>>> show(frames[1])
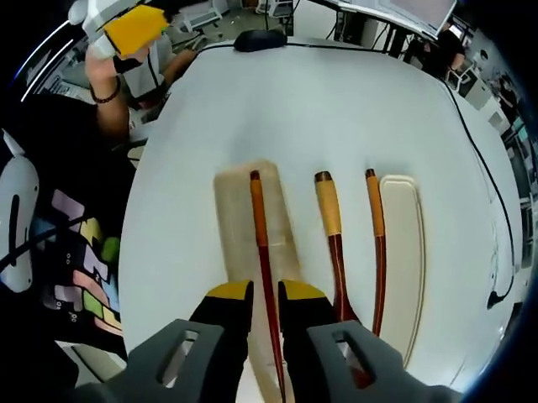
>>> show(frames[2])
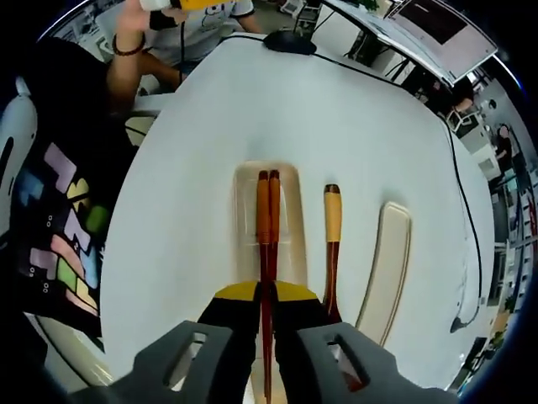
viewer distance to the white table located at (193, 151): 163 millimeters
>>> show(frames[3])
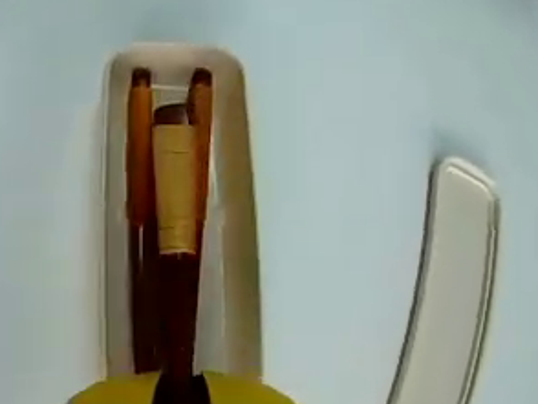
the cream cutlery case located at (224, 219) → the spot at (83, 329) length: 67 millimeters
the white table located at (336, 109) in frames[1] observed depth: 175 millimeters
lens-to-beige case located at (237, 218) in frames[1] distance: 147 millimeters
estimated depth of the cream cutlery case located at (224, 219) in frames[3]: 146 millimeters
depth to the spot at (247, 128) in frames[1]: 175 millimeters
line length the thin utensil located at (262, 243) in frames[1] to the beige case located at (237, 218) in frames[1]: 30 millimeters
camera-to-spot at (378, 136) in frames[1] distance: 161 millimeters
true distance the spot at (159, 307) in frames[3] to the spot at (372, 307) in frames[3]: 91 millimeters
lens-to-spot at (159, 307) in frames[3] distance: 123 millimeters
